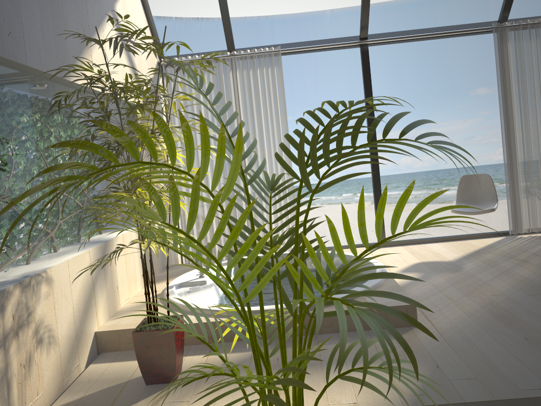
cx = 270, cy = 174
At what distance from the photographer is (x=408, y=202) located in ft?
48.4

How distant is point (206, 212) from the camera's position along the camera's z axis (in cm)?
473

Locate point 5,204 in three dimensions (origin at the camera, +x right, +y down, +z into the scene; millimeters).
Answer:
(-1146, 129, 2020)

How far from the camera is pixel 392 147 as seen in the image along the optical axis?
1028mm

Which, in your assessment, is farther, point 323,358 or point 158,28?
point 158,28

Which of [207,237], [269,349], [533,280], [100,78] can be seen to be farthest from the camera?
[207,237]

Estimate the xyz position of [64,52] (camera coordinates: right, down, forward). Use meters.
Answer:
(-1.16, -0.69, 2.63)

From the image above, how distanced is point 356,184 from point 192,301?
12.3 meters

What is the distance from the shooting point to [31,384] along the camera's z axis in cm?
200

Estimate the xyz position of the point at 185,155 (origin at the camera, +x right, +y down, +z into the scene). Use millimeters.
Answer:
(-853, -198, 4677)

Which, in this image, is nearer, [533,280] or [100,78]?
[100,78]

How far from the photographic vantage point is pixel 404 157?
579 inches

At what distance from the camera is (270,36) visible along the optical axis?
14831 mm

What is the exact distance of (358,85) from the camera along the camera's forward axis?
48.6 feet

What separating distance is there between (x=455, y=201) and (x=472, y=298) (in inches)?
484

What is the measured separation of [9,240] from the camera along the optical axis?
2.03m

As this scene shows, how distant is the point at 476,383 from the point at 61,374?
189 centimetres

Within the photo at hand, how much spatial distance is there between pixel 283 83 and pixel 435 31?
160cm

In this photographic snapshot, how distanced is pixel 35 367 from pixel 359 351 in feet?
5.25

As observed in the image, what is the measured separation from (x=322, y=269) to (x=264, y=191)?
37 centimetres

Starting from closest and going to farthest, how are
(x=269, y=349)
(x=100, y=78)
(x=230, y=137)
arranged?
(x=230, y=137) < (x=100, y=78) < (x=269, y=349)

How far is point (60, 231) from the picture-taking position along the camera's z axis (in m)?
2.48

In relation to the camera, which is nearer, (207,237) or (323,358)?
(323,358)
